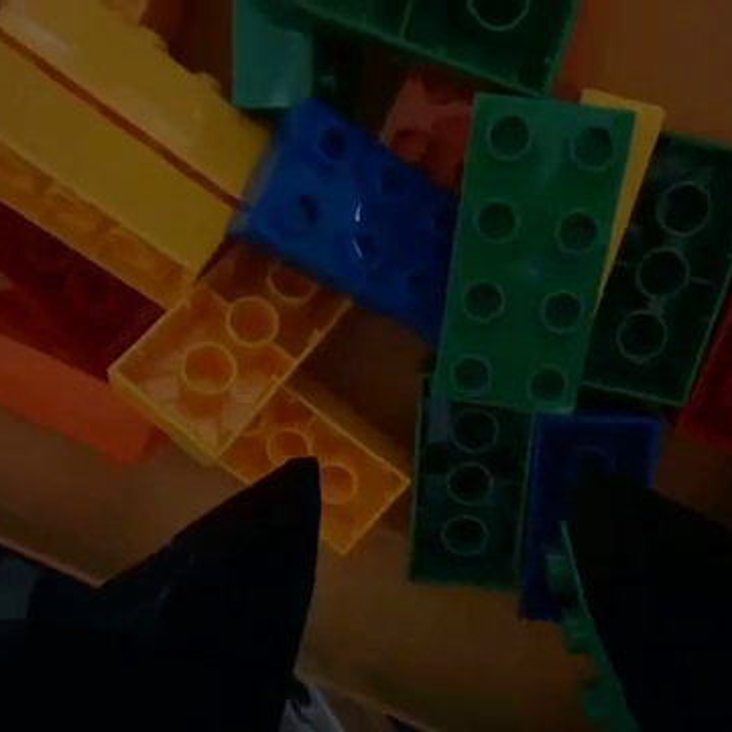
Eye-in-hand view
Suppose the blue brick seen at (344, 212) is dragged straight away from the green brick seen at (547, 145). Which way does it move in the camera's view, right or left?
left

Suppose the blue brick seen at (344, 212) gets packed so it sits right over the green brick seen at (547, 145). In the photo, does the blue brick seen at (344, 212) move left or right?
right

